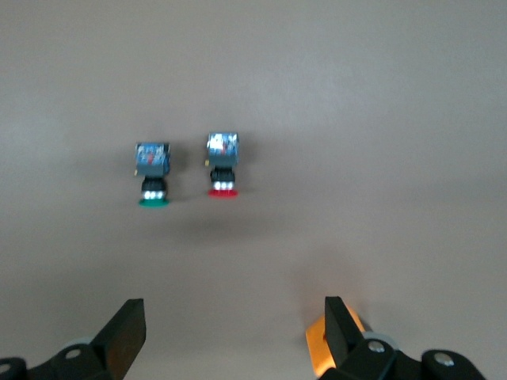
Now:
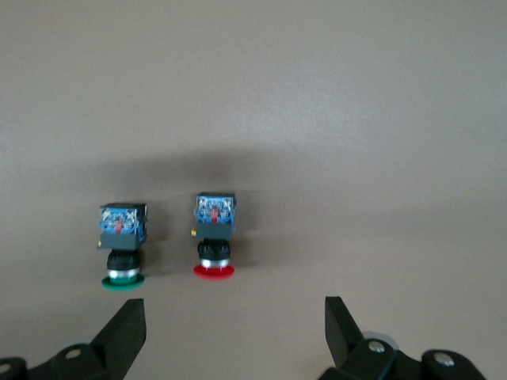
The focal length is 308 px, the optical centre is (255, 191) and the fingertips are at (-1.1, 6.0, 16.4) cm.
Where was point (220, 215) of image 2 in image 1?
[227, 149]
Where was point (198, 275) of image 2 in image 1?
[210, 195]
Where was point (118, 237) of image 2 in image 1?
[149, 167]
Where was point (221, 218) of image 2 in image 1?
[227, 150]
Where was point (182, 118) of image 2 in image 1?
[196, 73]
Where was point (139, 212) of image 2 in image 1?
[165, 148]
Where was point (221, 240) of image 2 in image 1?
[228, 168]
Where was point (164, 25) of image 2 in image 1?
out of view
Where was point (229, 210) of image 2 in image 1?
[233, 145]
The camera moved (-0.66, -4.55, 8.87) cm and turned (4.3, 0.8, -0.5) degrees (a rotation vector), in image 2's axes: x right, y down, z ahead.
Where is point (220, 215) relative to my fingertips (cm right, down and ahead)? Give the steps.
Same point in image 1: (227, 149)
Lens distortion: small
Without the rotation = (227, 149) rotated by (-4.3, -0.8, 0.5) degrees = (223, 172)
Shift in y = 172 - 215 = -43 px
Pixels from centre = 172 - 191 = -19 px
Depth = (focal length * move down - pixels from centre * move ahead) / shift = (308 * (-4.55) - (-19) * 8.87) / (-43) = (-1401.4 - (-168.53)) / (-43) = -1232.87 / (-43) = 28.7 cm
Right of the camera = (x - centre x) * depth / focal length = (220 - 255) * 28.7 / 308 = -3.3 cm
Down from the camera = (y - centre y) * depth / focal length = (215 - 191) * 28.7 / 308 = 2.2 cm
Offset = (right, down, depth) - fingertips = (-3.3, 2.2, 28.7) - (-1.1, 6.0, 16.4) = (-2.2, -3.8, 12.3) cm
Between the fingers? no
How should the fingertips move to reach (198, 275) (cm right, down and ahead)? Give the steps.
Same point in image 1: (210, 195)
Lens distortion: small
Without the rotation = (210, 195) rotated by (-4.3, -0.8, 0.5) degrees = (205, 218)
Shift in y = 218 - 275 = -57 px
Pixels from centre = 218 - 191 = 27 px
Depth = (focal length * move down - pixels from centre * move ahead) / shift = (308 * (-4.55) - 27 * 8.87) / (-57) = (-1401.4 - 239.49) / (-57) = -1640.89 / (-57) = 28.8 cm
Right of the camera = (x - centre x) * depth / focal length = (198 - 255) * 28.8 / 308 = -5.3 cm
Down from the camera = (y - centre y) * depth / focal length = (275 - 191) * 28.8 / 308 = 7.9 cm
Offset = (right, down, depth) - fingertips = (-5.3, 7.9, 28.8) - (-1.1, 6.0, 16.4) = (-4.2, 1.9, 12.4) cm
Between the fingers? no
